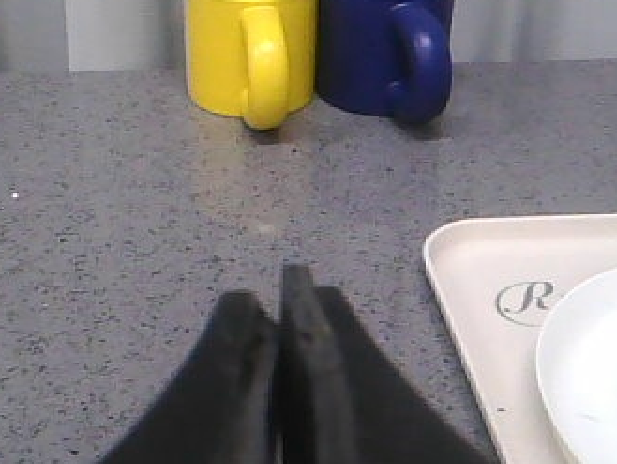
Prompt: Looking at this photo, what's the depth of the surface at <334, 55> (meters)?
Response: ~0.597 meters.

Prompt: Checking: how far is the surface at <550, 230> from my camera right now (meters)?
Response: ~0.472 meters.

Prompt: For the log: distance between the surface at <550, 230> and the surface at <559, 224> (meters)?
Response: ~0.006 meters.

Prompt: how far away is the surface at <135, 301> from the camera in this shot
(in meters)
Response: ~0.425 meters.

